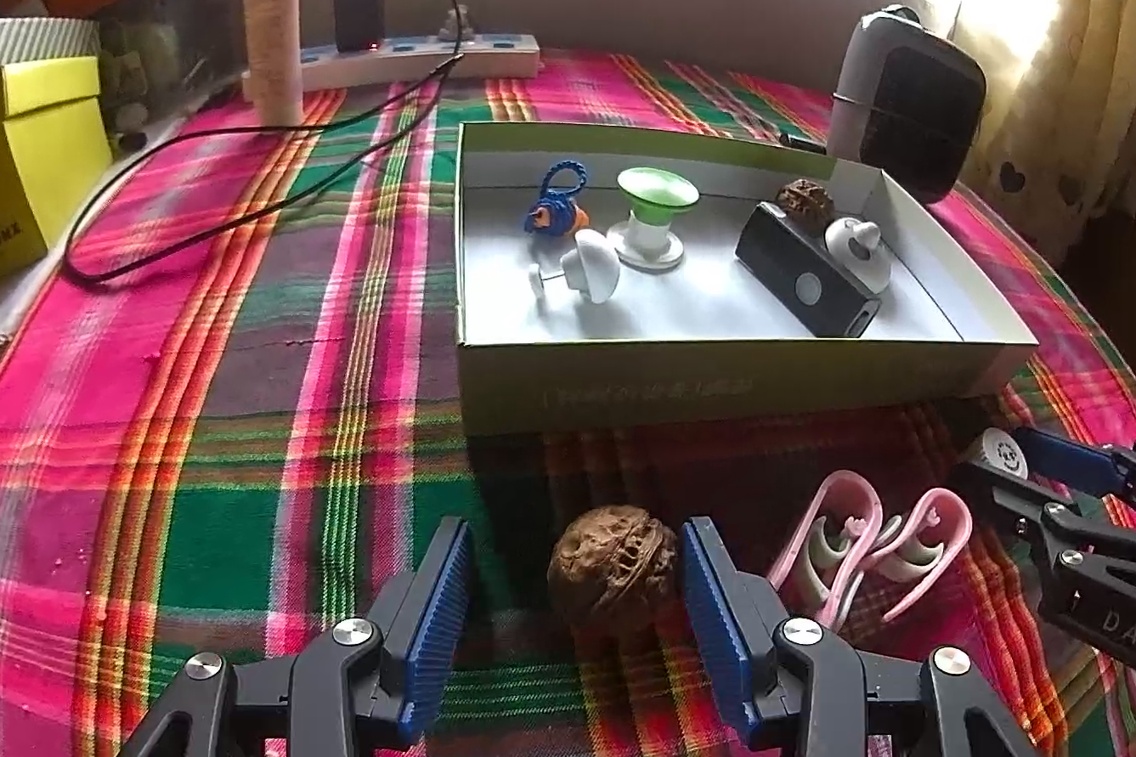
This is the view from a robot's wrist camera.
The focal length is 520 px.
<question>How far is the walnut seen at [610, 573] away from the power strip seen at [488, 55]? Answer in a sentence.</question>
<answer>A straight line from the walnut seen at [610, 573] to the power strip seen at [488, 55] would be 0.399 m long.</answer>
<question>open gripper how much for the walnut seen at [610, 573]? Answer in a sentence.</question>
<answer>The physical width of the walnut seen at [610, 573] comes out to 0.028 m.</answer>
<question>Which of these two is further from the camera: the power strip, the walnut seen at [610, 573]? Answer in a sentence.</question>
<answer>Ranking the power strip and the walnut seen at [610, 573] by depth, the farther comes out as the power strip.</answer>
